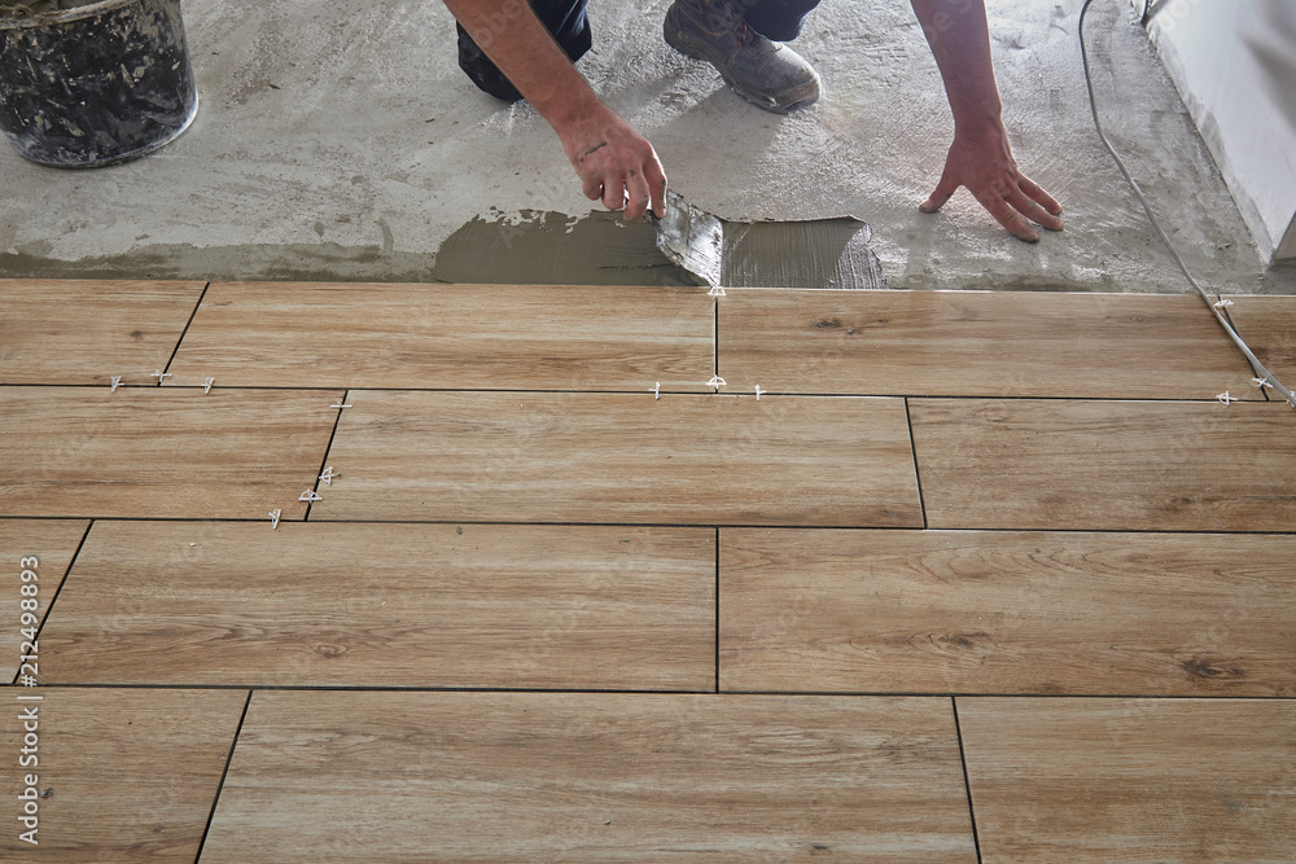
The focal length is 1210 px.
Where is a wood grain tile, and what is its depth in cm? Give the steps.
Location: (388, 605)
Endpoints: (56, 610), (714, 605)
Size in the image = sqrt((714 - 56)^2 + (610 - 605)^2) = 658 px
Real size: about 60.0 cm
Depth = focal length * real size / size in the image = 1210 * 60.0 / 658 = 110.3 cm
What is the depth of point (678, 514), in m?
1.166
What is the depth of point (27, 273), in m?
1.426
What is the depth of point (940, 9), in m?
1.433
